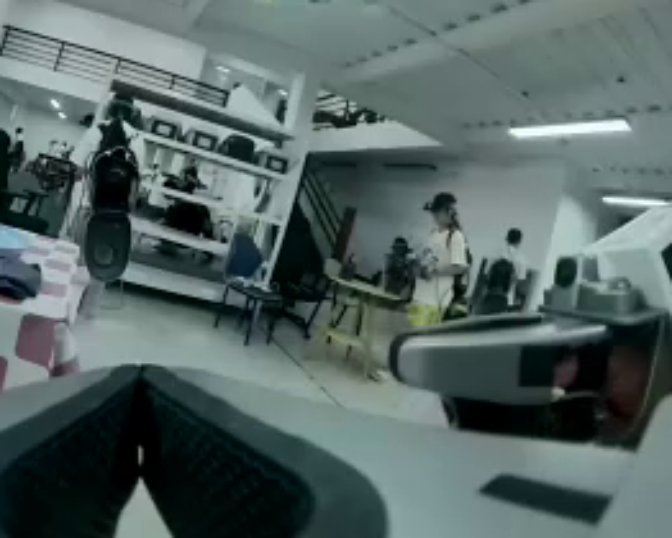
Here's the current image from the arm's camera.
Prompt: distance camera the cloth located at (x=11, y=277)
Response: about 0.484 m

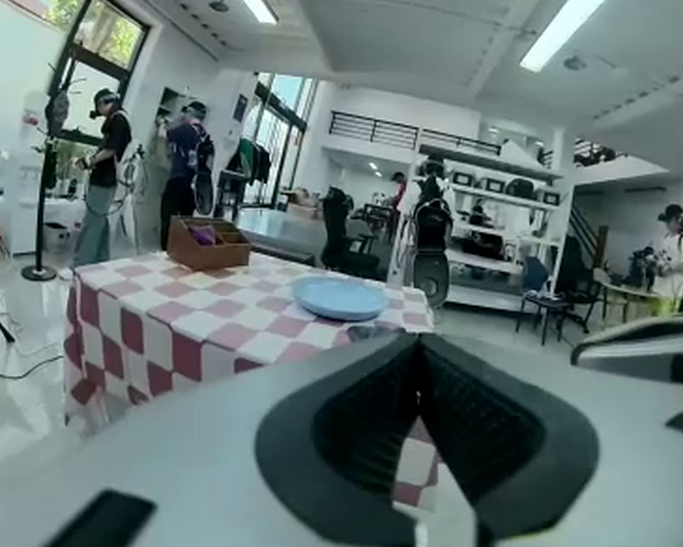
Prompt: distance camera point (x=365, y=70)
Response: about 3.145 m

